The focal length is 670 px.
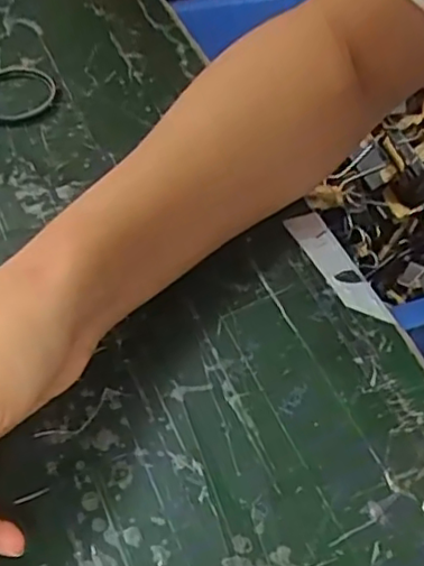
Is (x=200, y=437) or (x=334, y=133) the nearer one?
(x=200, y=437)

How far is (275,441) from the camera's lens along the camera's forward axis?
0.261 m

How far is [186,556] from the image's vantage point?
9.02 inches

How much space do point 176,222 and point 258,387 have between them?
75mm

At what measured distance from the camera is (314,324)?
0.298 meters

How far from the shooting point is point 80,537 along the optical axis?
23.2cm

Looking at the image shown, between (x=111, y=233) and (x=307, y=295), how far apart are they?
0.342ft

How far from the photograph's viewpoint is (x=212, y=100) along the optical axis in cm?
30.7

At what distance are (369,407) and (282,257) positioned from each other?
0.086 m

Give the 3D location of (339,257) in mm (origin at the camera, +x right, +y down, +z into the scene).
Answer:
(59, -11, 324)

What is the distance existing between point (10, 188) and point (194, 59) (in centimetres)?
14.5

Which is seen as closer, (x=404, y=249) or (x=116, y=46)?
(x=116, y=46)

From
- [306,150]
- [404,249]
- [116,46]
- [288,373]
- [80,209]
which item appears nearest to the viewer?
[80,209]

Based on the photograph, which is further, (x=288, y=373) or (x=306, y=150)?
(x=306, y=150)

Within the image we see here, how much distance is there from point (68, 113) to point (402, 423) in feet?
0.803

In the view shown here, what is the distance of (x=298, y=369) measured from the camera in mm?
284

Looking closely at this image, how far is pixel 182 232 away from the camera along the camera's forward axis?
0.281m

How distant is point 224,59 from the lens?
1.059ft

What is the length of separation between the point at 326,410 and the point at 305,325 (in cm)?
4.2

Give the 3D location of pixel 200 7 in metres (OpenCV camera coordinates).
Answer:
(-0.011, -0.214, 0.569)

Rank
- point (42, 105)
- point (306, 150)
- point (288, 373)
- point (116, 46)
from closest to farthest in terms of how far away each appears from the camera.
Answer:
point (288, 373)
point (306, 150)
point (42, 105)
point (116, 46)

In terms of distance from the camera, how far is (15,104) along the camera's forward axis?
388mm

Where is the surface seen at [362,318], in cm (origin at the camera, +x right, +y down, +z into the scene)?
(6.6, 1.7, 30.3)
